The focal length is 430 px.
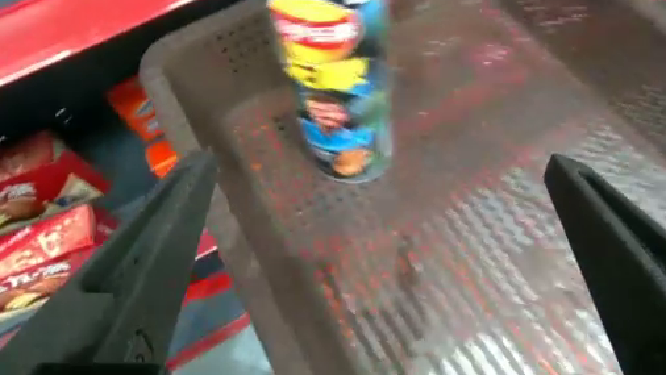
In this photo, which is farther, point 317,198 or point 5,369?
point 317,198

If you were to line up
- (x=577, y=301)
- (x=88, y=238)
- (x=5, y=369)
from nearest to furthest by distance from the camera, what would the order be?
(x=5, y=369)
(x=577, y=301)
(x=88, y=238)

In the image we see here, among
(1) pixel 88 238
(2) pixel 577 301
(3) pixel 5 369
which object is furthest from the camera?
(1) pixel 88 238

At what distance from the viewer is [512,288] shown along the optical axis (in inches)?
12.56

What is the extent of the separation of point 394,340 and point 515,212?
0.139m

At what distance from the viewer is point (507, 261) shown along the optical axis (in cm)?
32.7

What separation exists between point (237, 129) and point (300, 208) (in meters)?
0.096

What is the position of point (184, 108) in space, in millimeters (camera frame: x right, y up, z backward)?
(-106, 57, -318)

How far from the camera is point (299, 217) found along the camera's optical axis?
359mm

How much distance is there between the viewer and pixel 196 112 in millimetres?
347

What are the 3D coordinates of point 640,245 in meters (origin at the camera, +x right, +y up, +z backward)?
(0.062, -0.012, -0.083)

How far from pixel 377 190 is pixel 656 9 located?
9.85 inches

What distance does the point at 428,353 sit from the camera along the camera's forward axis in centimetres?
30.9

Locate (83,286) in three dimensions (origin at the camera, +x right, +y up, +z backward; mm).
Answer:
(-43, -17, -78)

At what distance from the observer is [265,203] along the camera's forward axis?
364mm

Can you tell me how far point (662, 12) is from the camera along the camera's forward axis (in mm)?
303

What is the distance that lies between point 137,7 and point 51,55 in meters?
0.055

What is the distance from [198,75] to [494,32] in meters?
0.280

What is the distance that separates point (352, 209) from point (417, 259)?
67mm

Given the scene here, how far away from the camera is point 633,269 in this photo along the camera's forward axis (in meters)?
0.082

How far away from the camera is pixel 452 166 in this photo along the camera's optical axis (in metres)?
0.364
